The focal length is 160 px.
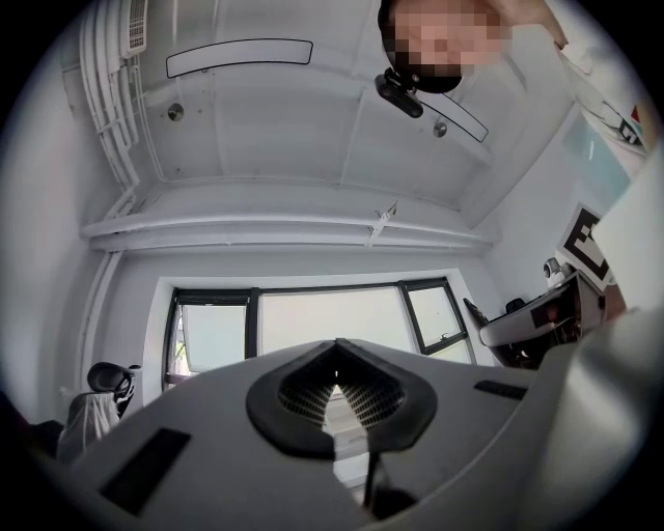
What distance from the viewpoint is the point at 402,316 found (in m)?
1.707

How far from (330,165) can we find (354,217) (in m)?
1.249

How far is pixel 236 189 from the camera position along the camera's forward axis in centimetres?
158.8

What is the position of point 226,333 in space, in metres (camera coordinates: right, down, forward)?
(-1.026, 0.667, 1.267)

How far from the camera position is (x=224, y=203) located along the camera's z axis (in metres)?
1.431

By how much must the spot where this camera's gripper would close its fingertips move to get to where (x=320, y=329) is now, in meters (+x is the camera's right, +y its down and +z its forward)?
(-0.136, 0.578, 1.341)

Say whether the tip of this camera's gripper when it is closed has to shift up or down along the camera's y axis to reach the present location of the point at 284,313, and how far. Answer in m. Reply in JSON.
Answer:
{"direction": "down", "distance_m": 0.429}

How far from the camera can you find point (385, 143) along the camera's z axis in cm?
169.2

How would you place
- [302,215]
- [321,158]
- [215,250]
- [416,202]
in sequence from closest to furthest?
[302,215] < [215,250] < [321,158] < [416,202]

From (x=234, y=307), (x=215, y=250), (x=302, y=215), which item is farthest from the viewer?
(x=234, y=307)

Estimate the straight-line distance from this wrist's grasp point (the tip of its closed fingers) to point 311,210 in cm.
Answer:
105.3

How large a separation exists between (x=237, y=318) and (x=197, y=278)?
53.0cm

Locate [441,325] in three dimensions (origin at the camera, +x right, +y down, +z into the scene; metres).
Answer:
(1.395, 0.786, 1.714)

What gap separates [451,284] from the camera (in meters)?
1.966

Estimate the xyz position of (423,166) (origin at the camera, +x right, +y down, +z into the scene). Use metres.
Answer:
(1.405, -1.526, 2.002)

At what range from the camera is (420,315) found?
67.38 inches

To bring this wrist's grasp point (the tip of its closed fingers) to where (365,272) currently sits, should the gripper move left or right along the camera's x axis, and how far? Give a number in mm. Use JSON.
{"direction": "right", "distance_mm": 307}

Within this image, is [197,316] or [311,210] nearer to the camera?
[311,210]

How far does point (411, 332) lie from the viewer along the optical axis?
62.53 inches

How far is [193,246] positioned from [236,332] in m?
0.886

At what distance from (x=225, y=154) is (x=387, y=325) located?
110.20 inches

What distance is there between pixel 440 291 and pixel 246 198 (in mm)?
2775

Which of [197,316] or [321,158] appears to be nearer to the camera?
[197,316]

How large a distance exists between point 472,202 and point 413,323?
2.733 m

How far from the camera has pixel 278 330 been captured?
4.445ft

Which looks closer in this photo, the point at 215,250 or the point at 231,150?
the point at 215,250

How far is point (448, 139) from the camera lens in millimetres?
1614
